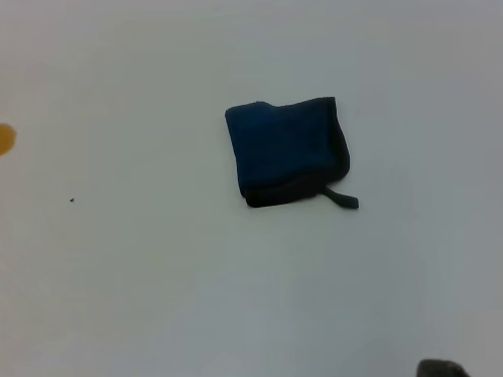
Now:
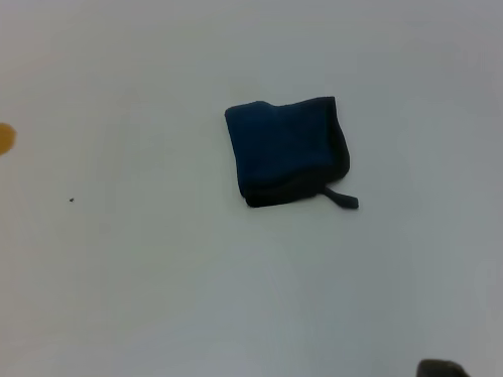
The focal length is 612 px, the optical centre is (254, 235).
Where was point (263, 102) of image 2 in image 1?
[264, 102]
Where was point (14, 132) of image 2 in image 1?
[15, 132]
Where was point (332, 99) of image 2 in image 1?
[332, 99]
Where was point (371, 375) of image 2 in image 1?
[371, 375]
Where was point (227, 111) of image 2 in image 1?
[227, 111]
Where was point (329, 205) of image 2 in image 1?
[329, 205]
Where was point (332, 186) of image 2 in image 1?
[332, 187]
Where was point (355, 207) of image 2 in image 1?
[355, 207]
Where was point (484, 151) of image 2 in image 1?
[484, 151]
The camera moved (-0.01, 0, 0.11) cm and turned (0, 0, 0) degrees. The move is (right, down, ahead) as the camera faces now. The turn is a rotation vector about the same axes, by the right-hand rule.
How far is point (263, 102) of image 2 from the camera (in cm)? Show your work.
Same point in image 1: (264, 102)
Lens distortion: small
Corrected for the turn = (264, 102) rotated by (0, 0, 0) degrees = (264, 102)
Disparity in x = 264 - 263 = 1 px, too small to triangulate
Depth by eye: about 62.9 cm
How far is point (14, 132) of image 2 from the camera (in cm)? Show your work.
Same point in image 1: (15, 132)
Lens distortion: small
Corrected for the turn = (15, 132) rotated by (0, 0, 0) degrees = (15, 132)
Disparity in x = 15 - 14 = 1 px, too small to triangulate
Depth by eye: about 63.1 cm
